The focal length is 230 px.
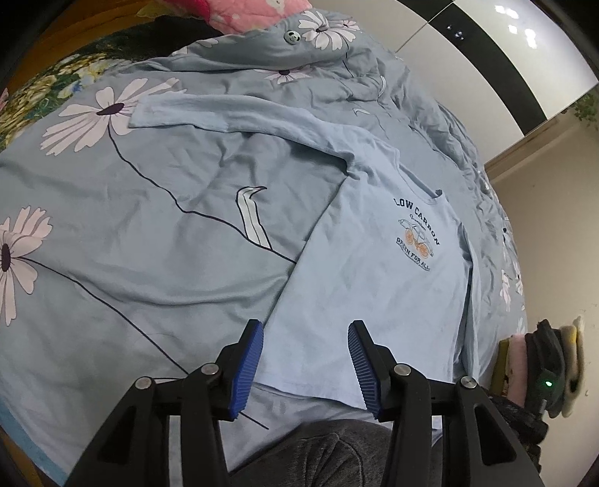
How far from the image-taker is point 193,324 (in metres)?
0.182

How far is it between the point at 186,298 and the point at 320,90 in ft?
1.369

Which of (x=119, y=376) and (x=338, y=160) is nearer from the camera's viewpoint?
(x=119, y=376)

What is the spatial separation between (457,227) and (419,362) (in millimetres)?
319

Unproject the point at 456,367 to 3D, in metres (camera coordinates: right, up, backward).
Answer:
(0.289, -0.220, -0.305)

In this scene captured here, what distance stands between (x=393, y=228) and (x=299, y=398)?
26.3 centimetres

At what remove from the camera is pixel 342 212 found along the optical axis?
301 millimetres

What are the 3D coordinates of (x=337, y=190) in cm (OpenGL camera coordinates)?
(5.5, 7.7, -32.7)

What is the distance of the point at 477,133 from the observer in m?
1.090

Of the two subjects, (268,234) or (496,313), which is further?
(496,313)

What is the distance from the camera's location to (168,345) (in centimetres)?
16.3

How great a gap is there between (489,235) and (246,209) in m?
0.768

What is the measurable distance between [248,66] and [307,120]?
0.205 meters

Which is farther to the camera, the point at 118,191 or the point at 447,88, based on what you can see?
the point at 447,88

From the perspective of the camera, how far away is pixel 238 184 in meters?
0.261

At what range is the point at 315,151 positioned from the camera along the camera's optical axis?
33.6 cm

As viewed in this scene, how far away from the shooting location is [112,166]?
0.198 meters

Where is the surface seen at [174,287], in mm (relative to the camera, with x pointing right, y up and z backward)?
(-113, -38, -186)

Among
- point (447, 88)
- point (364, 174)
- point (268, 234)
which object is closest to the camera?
point (268, 234)

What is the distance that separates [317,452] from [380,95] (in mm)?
761

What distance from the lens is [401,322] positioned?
274 millimetres

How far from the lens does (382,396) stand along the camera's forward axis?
6.3 centimetres

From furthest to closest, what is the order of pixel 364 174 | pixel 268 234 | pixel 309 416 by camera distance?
1. pixel 364 174
2. pixel 268 234
3. pixel 309 416
